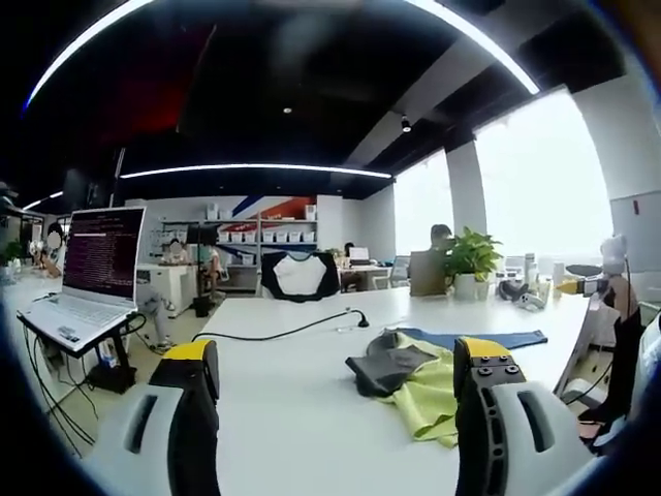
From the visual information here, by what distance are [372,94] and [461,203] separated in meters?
1.956

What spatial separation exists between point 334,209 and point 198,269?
3642 mm

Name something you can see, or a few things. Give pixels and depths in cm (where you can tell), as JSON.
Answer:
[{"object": "blue cloth", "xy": [523, 339]}, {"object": "dark grey garment", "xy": [390, 367], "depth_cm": 36.6}, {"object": "yellow-green garment", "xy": [426, 398], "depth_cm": 25.5}, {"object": "laptop", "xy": [88, 274]}, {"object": "white table", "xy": [289, 382], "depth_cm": 34.7}]

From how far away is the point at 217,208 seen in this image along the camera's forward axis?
4710mm

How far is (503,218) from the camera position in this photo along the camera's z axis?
2.110 meters

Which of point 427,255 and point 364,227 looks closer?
point 427,255

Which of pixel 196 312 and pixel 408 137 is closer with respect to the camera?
pixel 196 312

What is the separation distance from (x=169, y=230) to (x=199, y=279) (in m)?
2.234

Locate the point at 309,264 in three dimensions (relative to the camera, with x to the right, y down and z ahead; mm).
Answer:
(-183, 115, 1339)

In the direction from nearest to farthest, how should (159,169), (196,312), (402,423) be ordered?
1. (402,423)
2. (196,312)
3. (159,169)

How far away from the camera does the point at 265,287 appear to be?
45.64 inches

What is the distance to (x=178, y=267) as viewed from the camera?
110.97 inches

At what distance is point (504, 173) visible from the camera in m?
2.022

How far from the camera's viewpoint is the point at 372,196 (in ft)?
18.533

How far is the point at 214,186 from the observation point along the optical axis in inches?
185.16

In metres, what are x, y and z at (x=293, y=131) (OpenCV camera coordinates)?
(-0.732, -1.859, 3.142)

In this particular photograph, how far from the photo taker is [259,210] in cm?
512.6

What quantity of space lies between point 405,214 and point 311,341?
4077 mm
